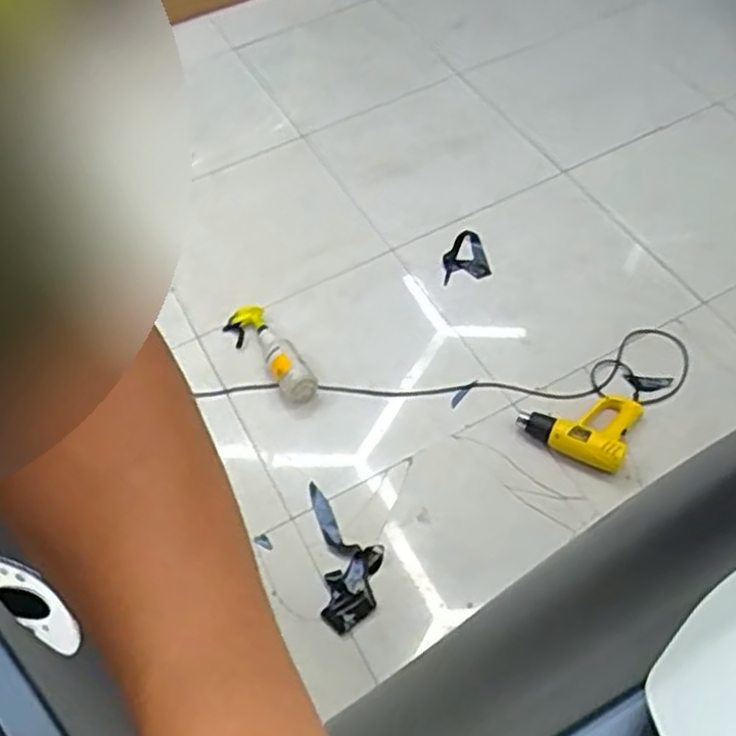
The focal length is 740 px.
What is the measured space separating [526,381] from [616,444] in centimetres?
29.9

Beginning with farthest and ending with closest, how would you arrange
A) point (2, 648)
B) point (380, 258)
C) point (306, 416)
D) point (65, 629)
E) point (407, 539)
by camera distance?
point (380, 258) > point (306, 416) > point (407, 539) > point (65, 629) > point (2, 648)

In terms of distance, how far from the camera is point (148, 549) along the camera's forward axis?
25.9 cm

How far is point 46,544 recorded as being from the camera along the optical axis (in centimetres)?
27.6

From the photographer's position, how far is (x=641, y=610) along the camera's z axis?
500 mm

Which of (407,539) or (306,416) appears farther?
(306,416)

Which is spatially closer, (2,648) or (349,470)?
(2,648)

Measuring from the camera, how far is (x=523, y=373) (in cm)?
192.2

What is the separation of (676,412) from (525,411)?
0.354 metres

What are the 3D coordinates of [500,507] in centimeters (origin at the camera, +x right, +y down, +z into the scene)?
(30.7, 32.4, 172.2)

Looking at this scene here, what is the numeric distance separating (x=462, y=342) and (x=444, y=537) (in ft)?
1.854

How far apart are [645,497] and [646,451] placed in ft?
3.758

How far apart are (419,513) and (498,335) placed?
0.553 meters

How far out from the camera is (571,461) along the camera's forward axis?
1.733m

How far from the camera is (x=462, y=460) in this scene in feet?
5.848

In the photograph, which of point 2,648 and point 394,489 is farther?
point 394,489

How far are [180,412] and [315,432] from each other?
158.6 centimetres

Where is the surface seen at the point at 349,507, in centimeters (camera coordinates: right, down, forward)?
(-4.5, 33.2, 176.6)

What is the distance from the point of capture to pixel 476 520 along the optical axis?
1702mm

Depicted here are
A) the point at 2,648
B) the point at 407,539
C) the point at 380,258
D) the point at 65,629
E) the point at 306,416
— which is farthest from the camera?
the point at 380,258

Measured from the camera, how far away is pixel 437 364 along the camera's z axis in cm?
197.9

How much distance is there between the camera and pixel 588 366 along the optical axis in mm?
1915

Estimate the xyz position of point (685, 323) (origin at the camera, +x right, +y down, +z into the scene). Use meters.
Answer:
(0.837, -0.117, 1.955)
